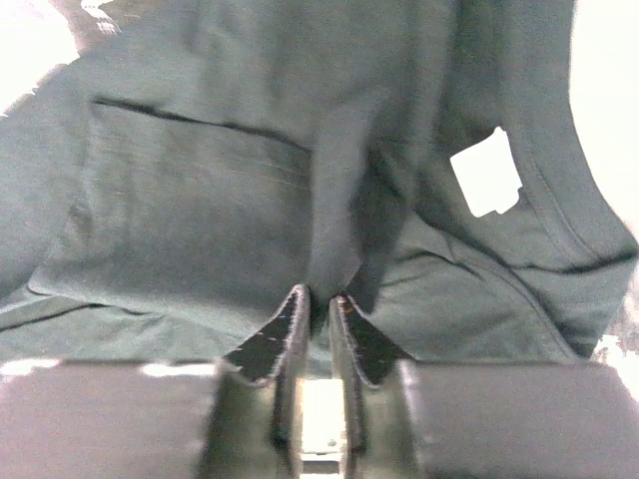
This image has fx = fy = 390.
the white neck label at (487, 173) forward offset from fingertips along the gripper's pointing direction (inches)	2.4
the white neck label at (487, 173) left-right offset from the jaws (inches)	right 3.1
